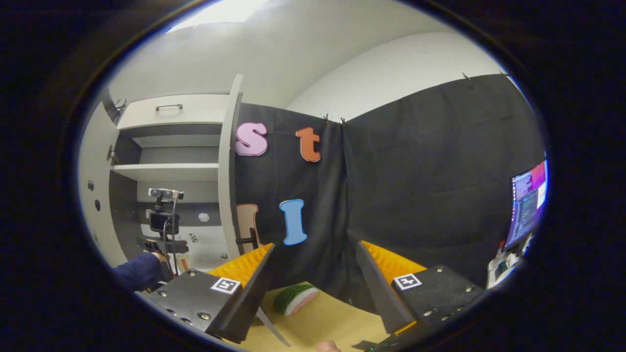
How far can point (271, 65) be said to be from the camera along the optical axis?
142.2 centimetres

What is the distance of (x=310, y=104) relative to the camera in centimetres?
194.5

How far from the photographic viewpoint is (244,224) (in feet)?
2.32

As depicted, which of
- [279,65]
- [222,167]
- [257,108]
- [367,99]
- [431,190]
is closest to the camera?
[222,167]

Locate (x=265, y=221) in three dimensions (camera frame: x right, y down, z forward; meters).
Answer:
(-0.255, 0.254, 0.776)

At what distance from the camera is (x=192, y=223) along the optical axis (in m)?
0.51

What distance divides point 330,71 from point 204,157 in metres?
2.05

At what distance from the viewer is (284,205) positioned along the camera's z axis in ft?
2.81

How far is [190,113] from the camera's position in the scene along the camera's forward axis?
34.9 cm

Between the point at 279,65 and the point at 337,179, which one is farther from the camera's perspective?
the point at 279,65

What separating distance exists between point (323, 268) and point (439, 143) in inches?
44.91

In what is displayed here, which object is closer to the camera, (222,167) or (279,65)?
(222,167)

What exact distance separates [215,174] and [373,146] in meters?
0.97

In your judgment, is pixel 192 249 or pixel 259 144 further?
pixel 259 144

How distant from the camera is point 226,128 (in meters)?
0.20

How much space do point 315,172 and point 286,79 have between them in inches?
69.43

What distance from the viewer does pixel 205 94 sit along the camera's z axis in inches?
15.10

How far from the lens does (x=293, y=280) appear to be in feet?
2.55

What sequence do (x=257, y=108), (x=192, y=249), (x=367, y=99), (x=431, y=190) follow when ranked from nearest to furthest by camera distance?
1. (x=192, y=249)
2. (x=431, y=190)
3. (x=257, y=108)
4. (x=367, y=99)

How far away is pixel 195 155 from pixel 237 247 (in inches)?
24.56

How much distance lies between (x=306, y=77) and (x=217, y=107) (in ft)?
6.42

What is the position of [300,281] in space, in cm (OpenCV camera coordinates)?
(-8.6, 73.5, 80.1)

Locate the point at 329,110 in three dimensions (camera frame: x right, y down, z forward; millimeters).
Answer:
(172, -877, 1610)
